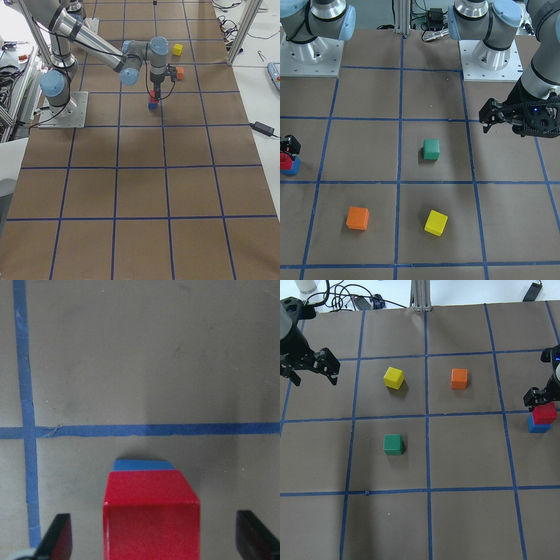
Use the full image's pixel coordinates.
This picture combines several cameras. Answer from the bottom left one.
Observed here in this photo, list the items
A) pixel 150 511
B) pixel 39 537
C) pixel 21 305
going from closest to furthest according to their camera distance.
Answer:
1. pixel 150 511
2. pixel 21 305
3. pixel 39 537

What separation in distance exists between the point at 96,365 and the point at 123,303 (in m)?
0.052

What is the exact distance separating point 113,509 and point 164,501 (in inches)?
1.03

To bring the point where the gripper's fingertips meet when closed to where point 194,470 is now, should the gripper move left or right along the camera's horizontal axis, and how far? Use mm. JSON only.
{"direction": "right", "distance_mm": 40}

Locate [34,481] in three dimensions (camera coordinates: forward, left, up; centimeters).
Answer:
(22.8, 9.0, -5.2)

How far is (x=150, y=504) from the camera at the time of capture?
0.139m

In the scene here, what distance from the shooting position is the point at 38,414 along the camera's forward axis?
0.221 meters

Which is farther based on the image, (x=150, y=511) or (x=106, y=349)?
(x=106, y=349)

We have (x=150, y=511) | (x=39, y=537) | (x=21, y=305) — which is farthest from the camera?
(x=39, y=537)

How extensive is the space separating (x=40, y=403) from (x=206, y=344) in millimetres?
143

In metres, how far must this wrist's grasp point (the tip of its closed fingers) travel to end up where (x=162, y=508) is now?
0.025

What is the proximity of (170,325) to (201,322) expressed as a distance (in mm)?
25

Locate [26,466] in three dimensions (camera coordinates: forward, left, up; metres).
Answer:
(0.226, 0.096, -0.039)

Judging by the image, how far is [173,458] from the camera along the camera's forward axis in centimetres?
23.2

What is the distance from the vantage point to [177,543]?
0.467 feet

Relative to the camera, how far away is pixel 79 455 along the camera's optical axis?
22.7 cm

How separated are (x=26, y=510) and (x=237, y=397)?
0.669 ft

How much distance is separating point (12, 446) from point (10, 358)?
0.073 metres

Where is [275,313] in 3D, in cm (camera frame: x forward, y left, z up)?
(22.1, -10.9, 8.6)

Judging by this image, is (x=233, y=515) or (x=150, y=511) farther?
(x=233, y=515)

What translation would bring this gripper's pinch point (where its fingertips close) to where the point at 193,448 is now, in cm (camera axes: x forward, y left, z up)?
(7.2, -3.8, 3.3)

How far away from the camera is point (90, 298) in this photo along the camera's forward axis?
0.211m

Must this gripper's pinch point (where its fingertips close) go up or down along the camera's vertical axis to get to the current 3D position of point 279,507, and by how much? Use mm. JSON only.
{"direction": "down", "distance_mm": 20}

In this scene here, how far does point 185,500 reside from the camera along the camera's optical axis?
0.141 m

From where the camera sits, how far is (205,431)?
0.756ft

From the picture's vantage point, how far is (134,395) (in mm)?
223

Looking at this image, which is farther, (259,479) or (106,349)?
(259,479)
